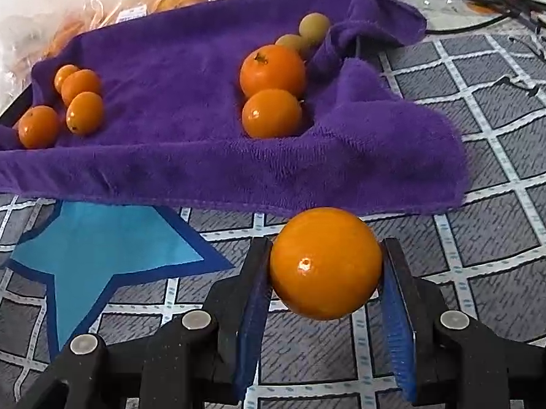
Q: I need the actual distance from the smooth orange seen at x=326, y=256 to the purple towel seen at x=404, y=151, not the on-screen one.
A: roughly 75 millimetres
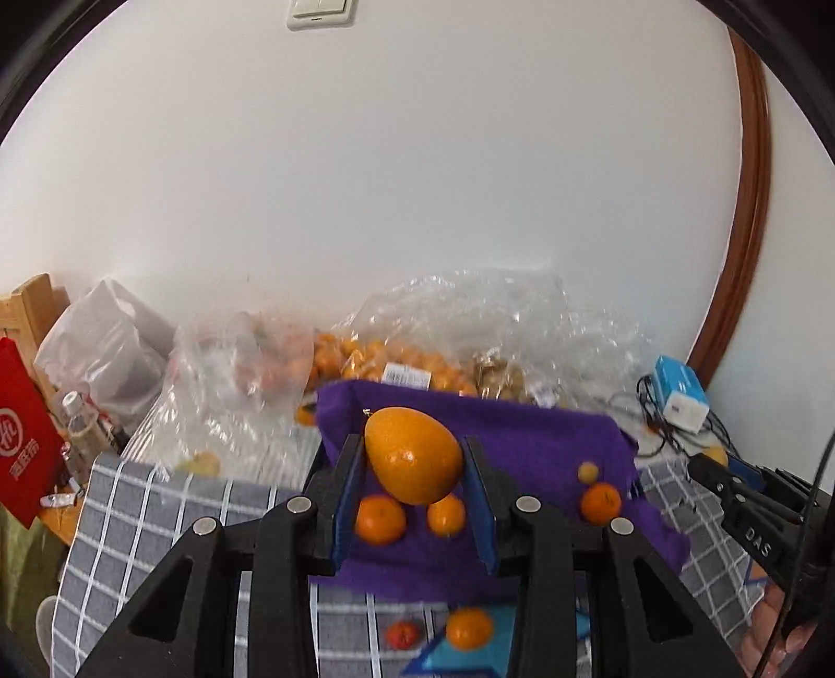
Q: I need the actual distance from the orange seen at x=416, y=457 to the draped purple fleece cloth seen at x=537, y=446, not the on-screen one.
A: roughly 283 millimetres
